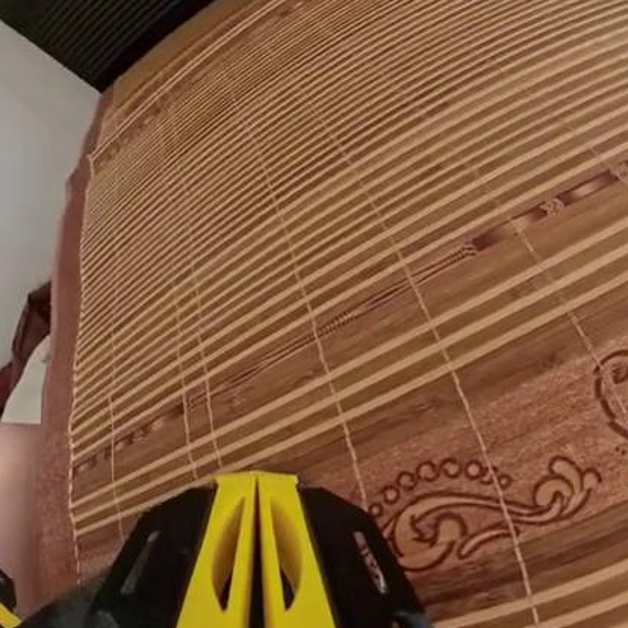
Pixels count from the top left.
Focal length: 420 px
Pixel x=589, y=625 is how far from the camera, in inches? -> 5.0 inches
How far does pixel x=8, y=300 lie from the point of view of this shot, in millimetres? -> 1660 millimetres
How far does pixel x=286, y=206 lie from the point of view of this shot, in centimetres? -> 34.4 centimetres
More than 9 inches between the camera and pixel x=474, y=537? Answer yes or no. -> no
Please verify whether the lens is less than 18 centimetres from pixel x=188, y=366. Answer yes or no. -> no
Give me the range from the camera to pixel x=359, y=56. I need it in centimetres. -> 40.5 centimetres
